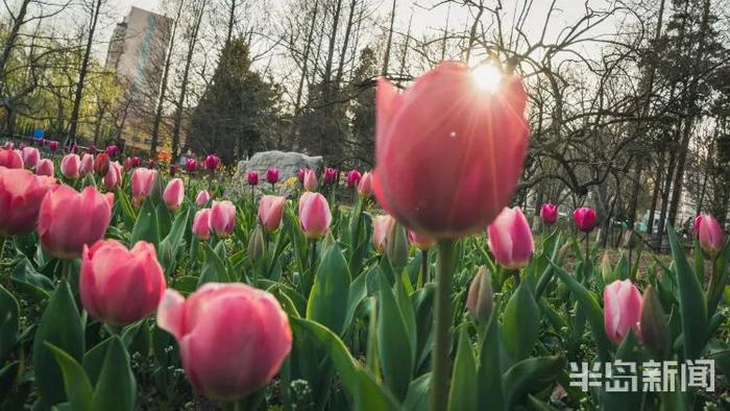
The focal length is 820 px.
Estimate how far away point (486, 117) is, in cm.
68.1
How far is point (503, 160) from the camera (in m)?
0.689
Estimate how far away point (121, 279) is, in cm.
86.5
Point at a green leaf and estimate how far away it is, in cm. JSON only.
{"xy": [688, 300], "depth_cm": 115.2}
